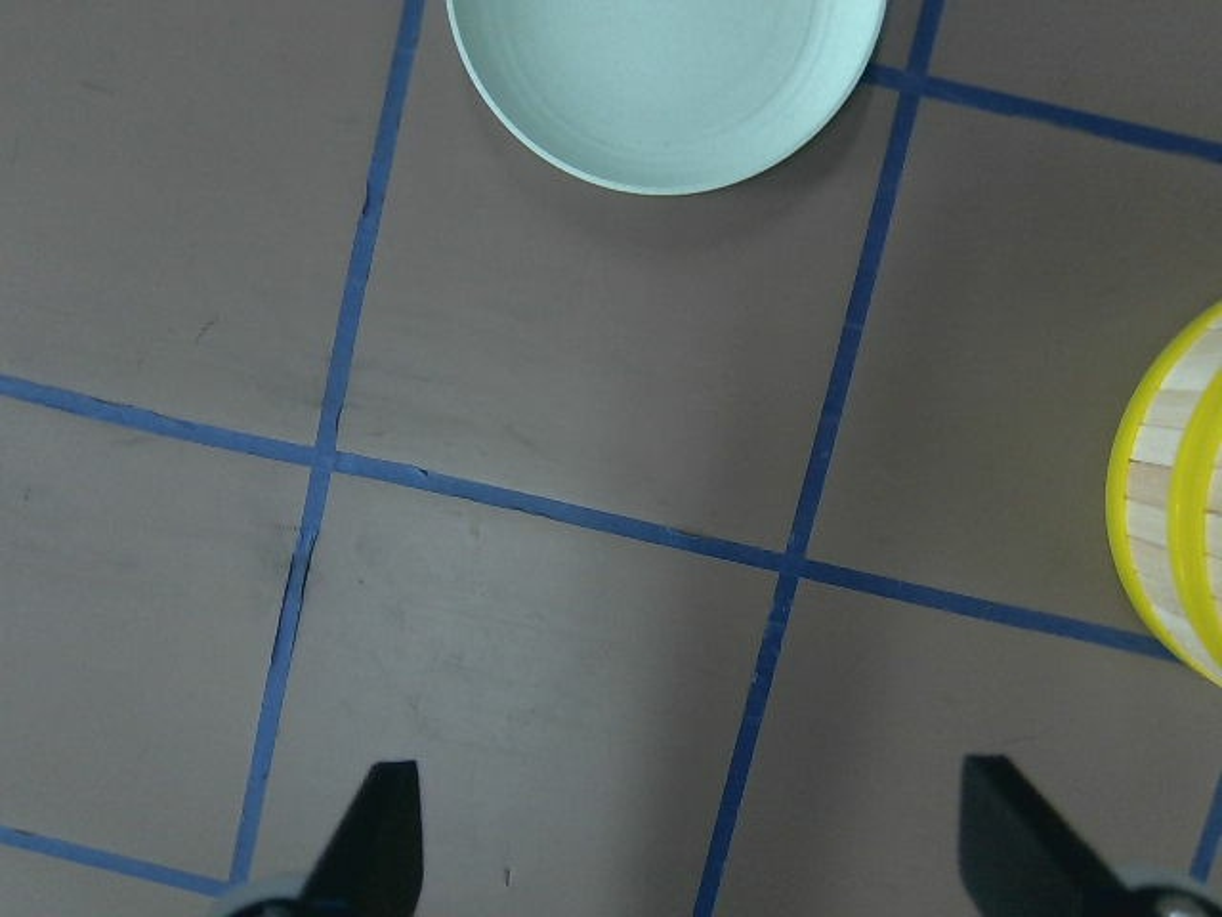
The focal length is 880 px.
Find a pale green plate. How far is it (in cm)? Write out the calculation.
Position in the image: (646, 96)
Edges: (484, 97), (846, 97)
Apparent size = 846 - 484 = 362 px
Physical size ~ 16.4 cm
Distance from the camera = focal length * physical size / apparent size = 880 * 16.4 / 362 = 39.9 cm
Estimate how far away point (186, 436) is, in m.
0.446
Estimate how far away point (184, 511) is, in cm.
44.9
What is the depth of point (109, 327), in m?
0.443
